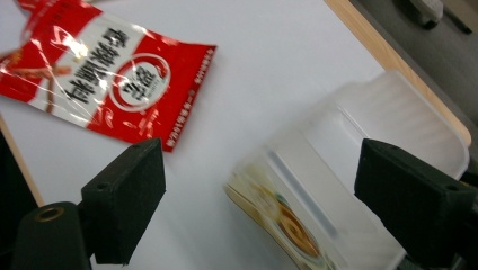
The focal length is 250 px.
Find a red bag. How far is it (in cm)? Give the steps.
Location: (106, 73)
Opposite edges: (22, 44), (193, 101)
Size in the image = sqrt((193 - 22)^2 + (101 - 44)^2) = 180 px
Actual size ≈ 19.3 cm
Depth = focal length * actual size / size in the image = 250 * 19.3 / 180 = 26.8 cm
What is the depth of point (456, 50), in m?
1.506
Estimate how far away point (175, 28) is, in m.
0.340
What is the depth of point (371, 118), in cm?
33.5
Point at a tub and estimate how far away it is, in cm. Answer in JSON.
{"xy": [384, 128], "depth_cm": 32.8}
